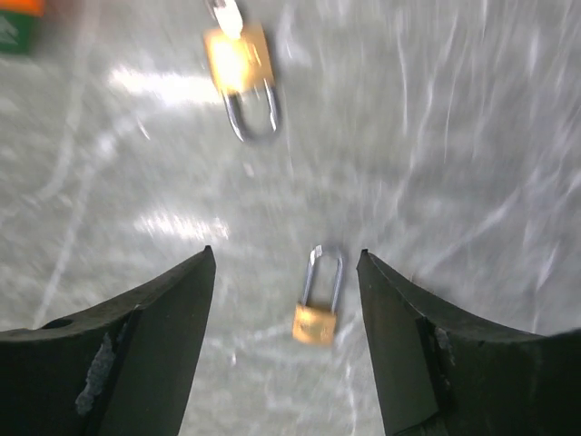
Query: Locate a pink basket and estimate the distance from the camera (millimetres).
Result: I can't find the pink basket in this picture.
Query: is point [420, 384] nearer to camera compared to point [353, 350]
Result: Yes.
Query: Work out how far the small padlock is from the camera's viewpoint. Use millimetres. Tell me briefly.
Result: Its depth is about 253 mm.
